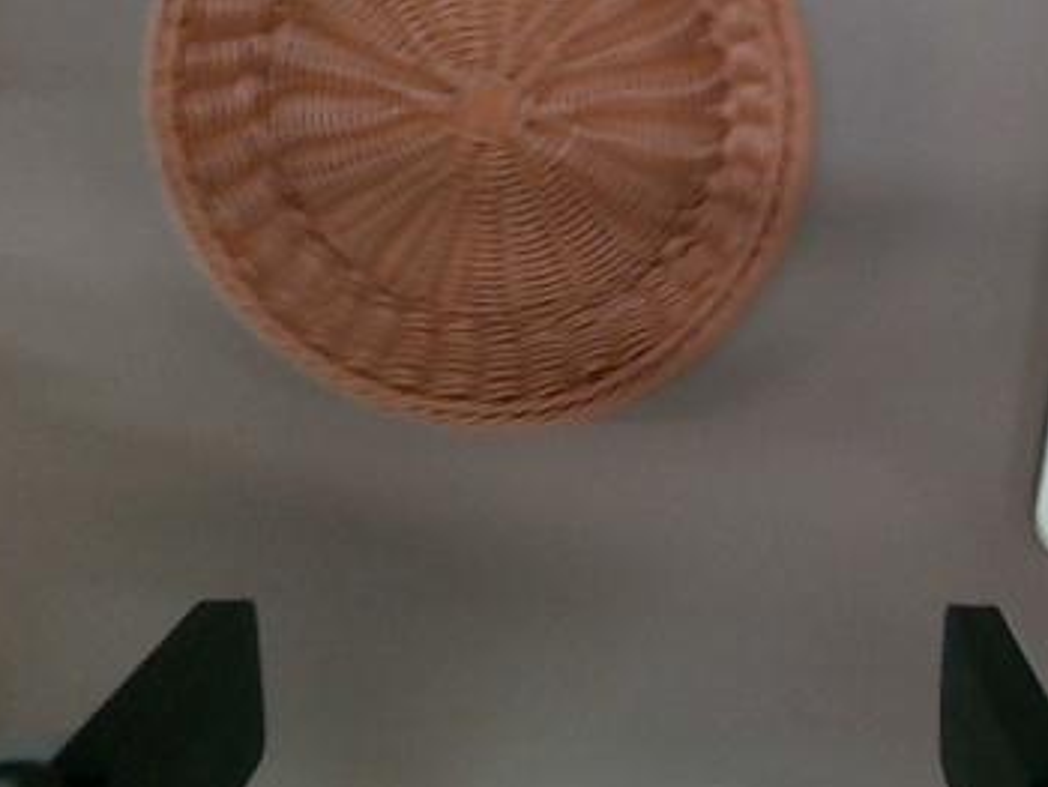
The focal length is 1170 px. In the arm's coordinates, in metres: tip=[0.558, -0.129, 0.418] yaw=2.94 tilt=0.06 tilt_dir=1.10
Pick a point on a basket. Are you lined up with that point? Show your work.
Basket: at (483, 94)
Spot straight below the gripper: (679, 173)
Offset right in the picture: about -0.092 m
Offset up in the picture: about 0.039 m
Picture right, in the arm's axes = (cos(yaw), sin(yaw)) = (cos(2.94), sin(2.94)) = (-0.980, 0.200)
Picture up, in the arm's axes = (-sin(yaw), cos(yaw)) = (-0.200, -0.980)
Move = offset right * picture right + offset up * picture up = -0.092 * (-0.980, 0.200) + 0.039 * (-0.200, -0.980) = (0.082, -0.057) m
New position = tip + move = (0.558, -0.129) + (0.082, -0.057) = (0.640, -0.186) m
Length of the move = sqrt(0.082^2 + (-0.057)^2) = 0.100 m
Lined up (within 0.02 m)? 0.100 >= 0.02, so no
